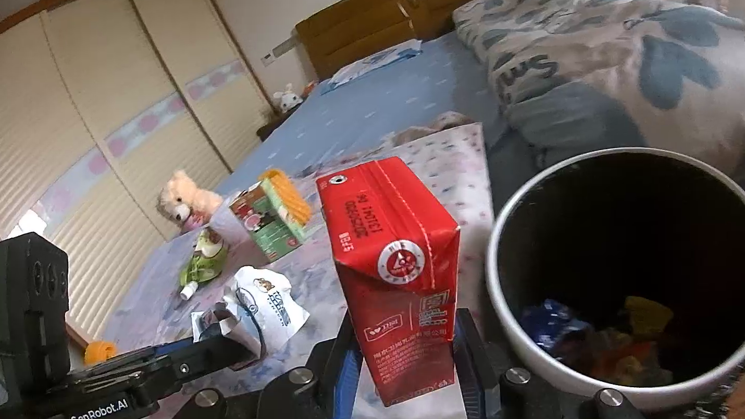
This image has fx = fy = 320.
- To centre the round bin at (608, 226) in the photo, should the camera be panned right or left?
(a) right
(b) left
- a
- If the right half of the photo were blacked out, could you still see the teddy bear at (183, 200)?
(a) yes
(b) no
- a
